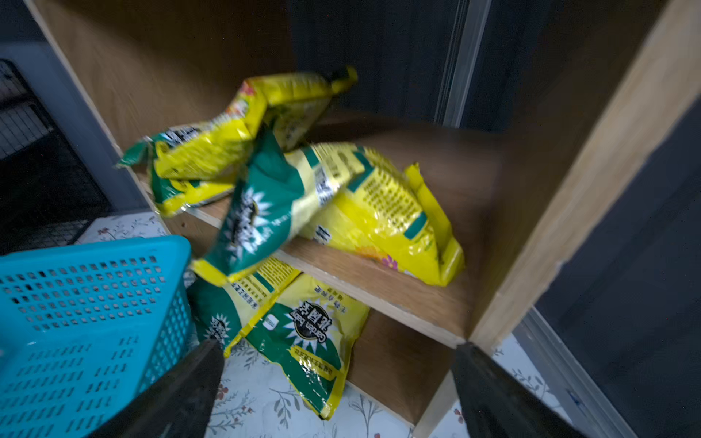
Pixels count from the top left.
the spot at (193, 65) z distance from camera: 0.251m
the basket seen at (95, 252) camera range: 0.267m
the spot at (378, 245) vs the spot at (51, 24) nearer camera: the spot at (378, 245)
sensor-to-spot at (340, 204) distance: 0.144m
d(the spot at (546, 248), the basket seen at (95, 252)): 0.383m
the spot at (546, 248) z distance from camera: 0.077m
